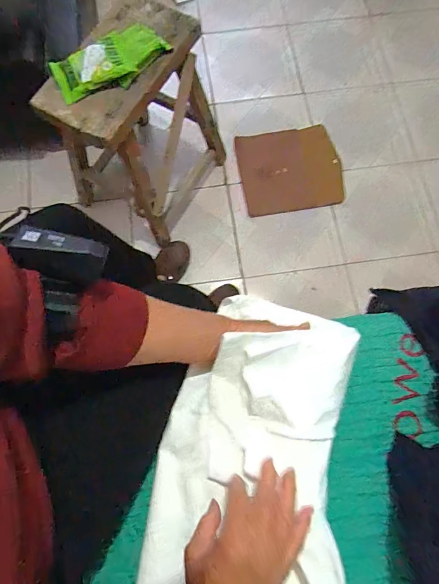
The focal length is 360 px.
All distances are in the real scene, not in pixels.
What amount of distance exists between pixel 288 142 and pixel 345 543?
1.08 m

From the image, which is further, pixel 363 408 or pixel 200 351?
pixel 363 408

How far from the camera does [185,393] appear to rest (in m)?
0.44

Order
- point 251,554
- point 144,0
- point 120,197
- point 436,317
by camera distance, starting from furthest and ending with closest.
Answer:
point 120,197 → point 144,0 → point 436,317 → point 251,554

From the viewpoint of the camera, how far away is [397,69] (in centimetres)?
122.0

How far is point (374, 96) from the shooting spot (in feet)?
3.93

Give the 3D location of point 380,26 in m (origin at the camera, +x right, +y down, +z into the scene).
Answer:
(0.581, -0.958, 1.295)

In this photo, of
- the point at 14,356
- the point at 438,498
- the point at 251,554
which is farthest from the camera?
the point at 438,498

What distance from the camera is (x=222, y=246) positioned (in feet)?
3.52

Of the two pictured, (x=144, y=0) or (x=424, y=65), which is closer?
(x=144, y=0)

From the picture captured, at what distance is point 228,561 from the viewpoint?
0.33m

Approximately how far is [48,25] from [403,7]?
48.13 inches

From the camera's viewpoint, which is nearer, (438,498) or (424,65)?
(438,498)

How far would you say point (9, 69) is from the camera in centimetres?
86.6

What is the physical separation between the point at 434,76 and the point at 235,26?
71.1 centimetres

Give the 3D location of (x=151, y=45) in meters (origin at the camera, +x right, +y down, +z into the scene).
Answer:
(-0.133, -0.486, 0.708)

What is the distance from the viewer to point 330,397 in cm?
41.6

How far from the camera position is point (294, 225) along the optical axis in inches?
42.53

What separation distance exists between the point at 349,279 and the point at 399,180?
1.150ft

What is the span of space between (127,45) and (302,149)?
0.64 metres

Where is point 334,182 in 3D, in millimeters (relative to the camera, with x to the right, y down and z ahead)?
(356, -340, 1109)

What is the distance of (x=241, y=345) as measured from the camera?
15.83 inches

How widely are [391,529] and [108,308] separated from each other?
0.41 meters
